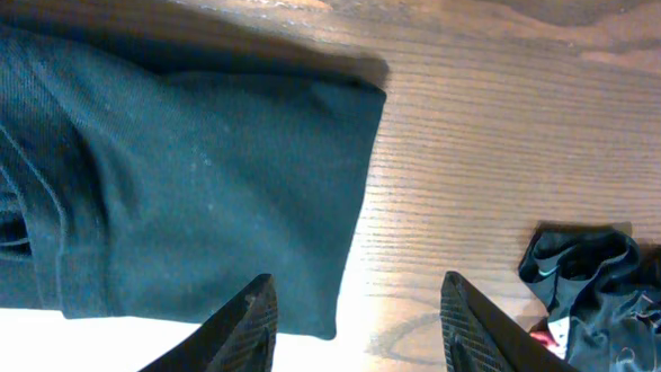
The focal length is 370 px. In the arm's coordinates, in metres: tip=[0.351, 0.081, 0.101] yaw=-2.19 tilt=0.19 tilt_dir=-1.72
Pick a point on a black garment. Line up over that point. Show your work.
Black garment: pixel (184, 183)
Going straight down, the gripper lands at: (325, 170)
Offset right in the picture ≈ -0.070 m
Offset up in the picture ≈ -0.003 m
Picture right, in the arm's axes = (cos(yaw), sin(yaw)) = (cos(-2.19), sin(-2.19)) = (-0.580, -0.814)
Picture up, in the arm's axes = (-sin(yaw), cos(yaw)) = (0.814, -0.580)
Move = offset right × picture right + offset up × picture up = -0.070 × (-0.580, -0.814) + (-0.003) × (0.814, -0.580) = (0.038, 0.059) m
Target = tip + move = (0.351, 0.081) + (0.038, 0.059) = (0.389, 0.140) m
Length of the move = √(0.038² + 0.059²) = 0.070 m
Lined up before the move (within 0.02 m)? 0.070 ≥ 0.02, so no
